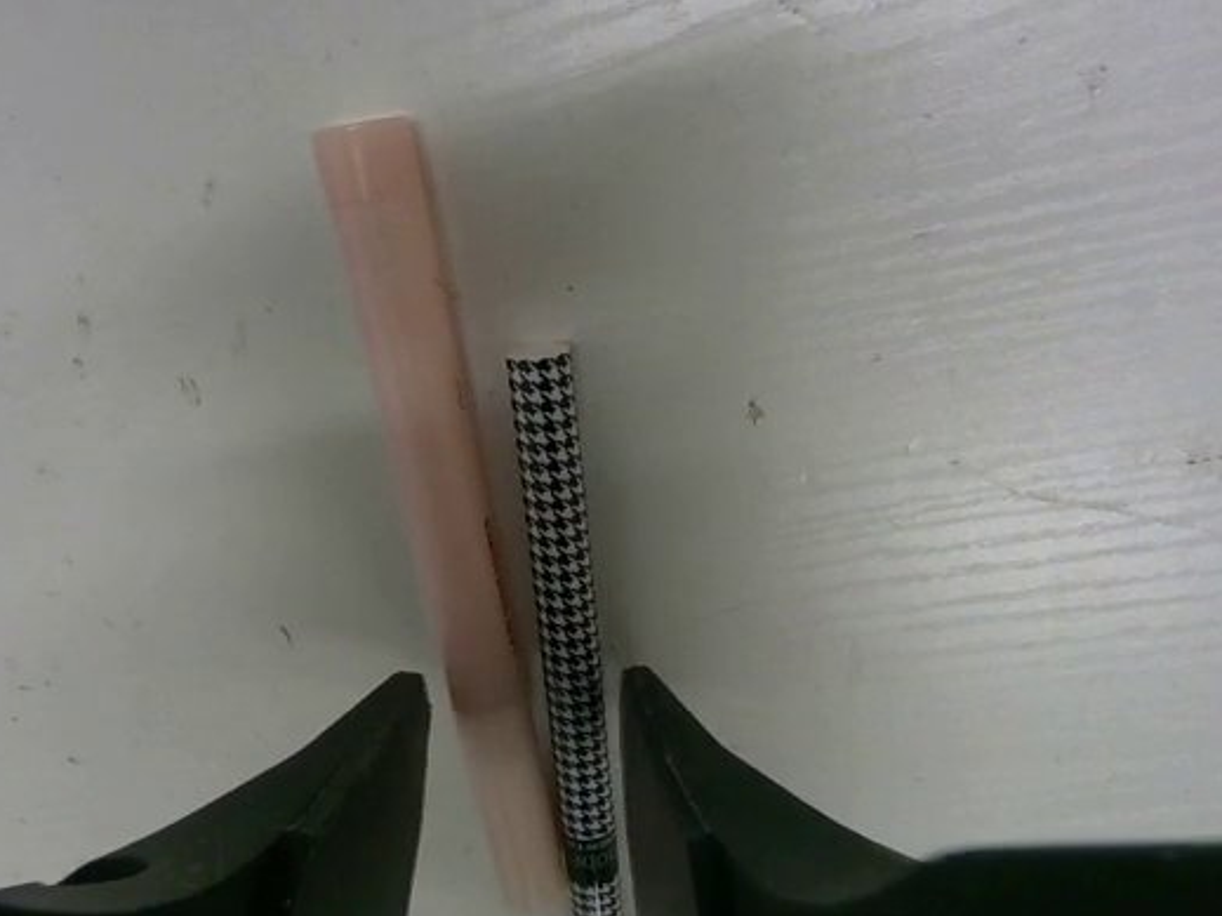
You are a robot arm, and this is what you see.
[request] With the gripper opened to 3.3 cm, will the beige stick fit between the fingers?
[reply] yes
[request] distance camera the beige stick
(in centimetres) Roughly is fine.
[reply] 12 cm.
